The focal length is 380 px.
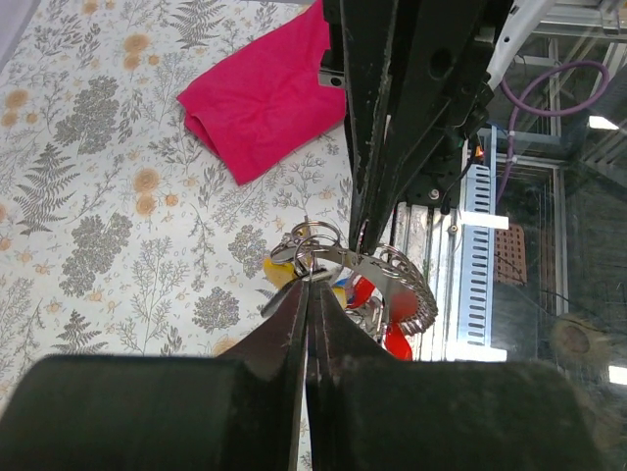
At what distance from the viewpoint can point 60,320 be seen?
0.503m

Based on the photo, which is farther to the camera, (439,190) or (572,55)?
(572,55)

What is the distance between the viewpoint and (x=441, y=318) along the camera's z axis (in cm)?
47.2

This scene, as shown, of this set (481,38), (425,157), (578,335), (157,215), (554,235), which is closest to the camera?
(481,38)

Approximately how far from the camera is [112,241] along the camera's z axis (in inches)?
21.10

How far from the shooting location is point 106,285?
20.27 inches

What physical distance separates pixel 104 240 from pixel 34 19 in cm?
49.3

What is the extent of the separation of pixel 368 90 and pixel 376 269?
0.078 metres

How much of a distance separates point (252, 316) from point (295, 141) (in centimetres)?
25.5

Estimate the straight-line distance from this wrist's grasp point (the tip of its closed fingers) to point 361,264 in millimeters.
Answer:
36

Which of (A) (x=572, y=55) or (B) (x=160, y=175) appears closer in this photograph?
(B) (x=160, y=175)

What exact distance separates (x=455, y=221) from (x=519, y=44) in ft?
0.710

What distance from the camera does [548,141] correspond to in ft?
1.790

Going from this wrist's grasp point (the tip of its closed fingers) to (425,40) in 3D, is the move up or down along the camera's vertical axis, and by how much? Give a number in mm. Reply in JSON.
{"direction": "up", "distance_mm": 86}

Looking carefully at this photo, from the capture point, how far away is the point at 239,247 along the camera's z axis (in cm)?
52.0

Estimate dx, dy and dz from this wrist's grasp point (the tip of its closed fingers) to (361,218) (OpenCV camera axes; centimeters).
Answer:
(2.3, -2.8, 1.0)

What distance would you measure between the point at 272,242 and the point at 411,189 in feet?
0.668

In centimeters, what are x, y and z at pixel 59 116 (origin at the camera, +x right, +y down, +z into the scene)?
(-42.2, -20.4, 61.9)

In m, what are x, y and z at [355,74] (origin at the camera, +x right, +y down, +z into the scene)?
(0.014, -0.061, 0.140)

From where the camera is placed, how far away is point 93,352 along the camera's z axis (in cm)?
48.5

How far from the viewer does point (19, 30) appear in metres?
0.692

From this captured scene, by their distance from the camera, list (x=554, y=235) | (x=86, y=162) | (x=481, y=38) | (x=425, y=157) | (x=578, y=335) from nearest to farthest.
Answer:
(x=481, y=38), (x=425, y=157), (x=578, y=335), (x=554, y=235), (x=86, y=162)

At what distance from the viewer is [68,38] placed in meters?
0.676

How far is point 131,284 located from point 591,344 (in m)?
0.585

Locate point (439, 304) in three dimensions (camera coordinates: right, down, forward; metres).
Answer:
(0.155, 0.080, 0.478)

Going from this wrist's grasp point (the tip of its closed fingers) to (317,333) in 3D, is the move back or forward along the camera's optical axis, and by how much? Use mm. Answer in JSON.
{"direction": "back", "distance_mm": 56}

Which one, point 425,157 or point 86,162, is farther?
point 86,162
